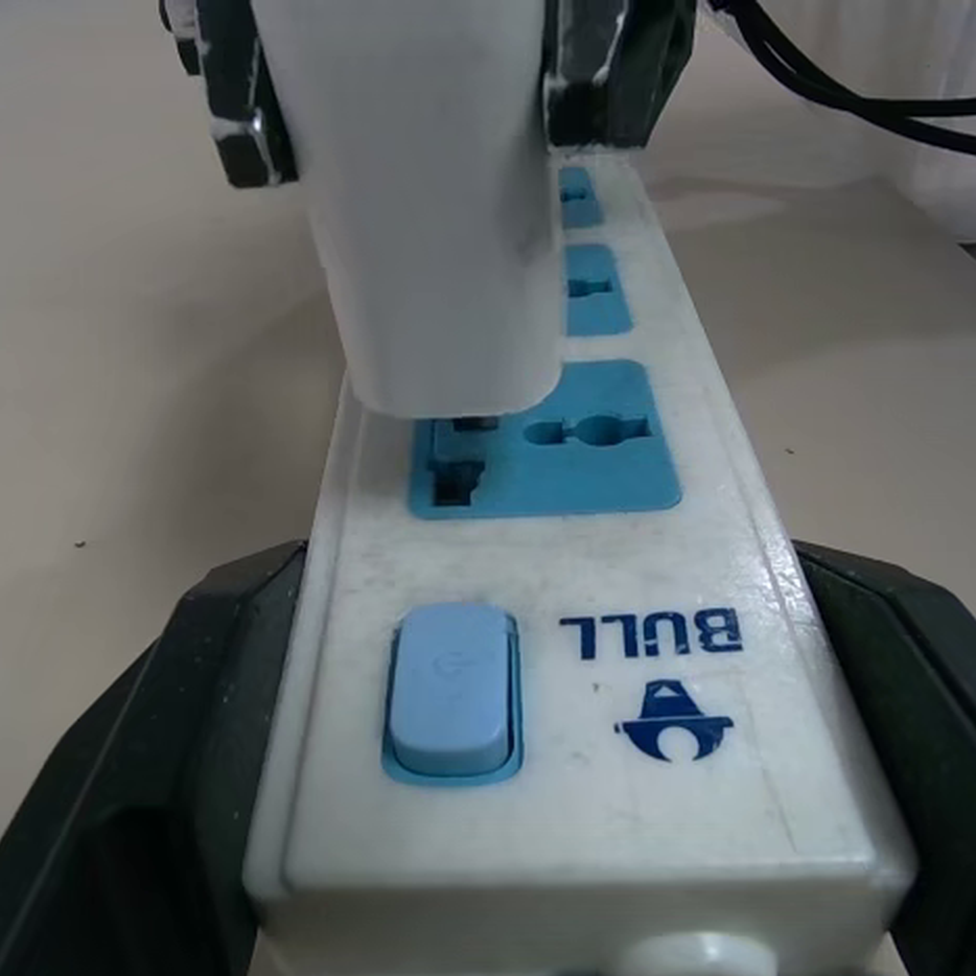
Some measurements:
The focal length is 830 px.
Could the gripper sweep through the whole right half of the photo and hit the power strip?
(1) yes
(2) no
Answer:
(1) yes
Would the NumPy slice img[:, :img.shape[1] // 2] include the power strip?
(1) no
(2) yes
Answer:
(1) no
